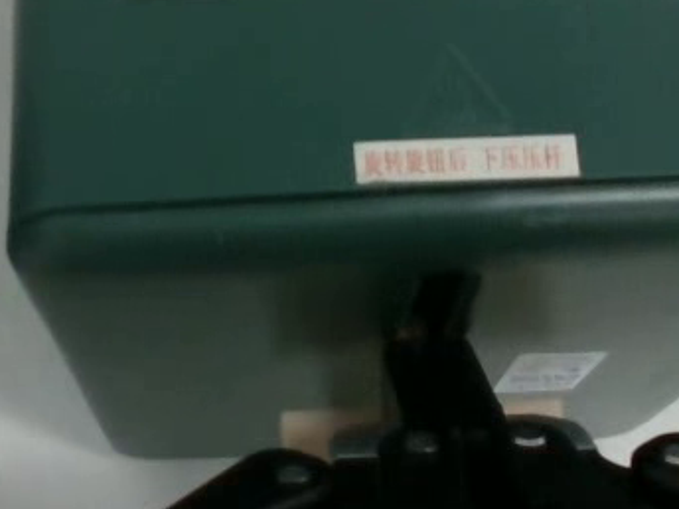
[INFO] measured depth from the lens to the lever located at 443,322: 19 cm
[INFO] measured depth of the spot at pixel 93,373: 21 cm
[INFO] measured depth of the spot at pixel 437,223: 16 cm
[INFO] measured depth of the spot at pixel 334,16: 17 cm
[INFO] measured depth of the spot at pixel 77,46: 16 cm
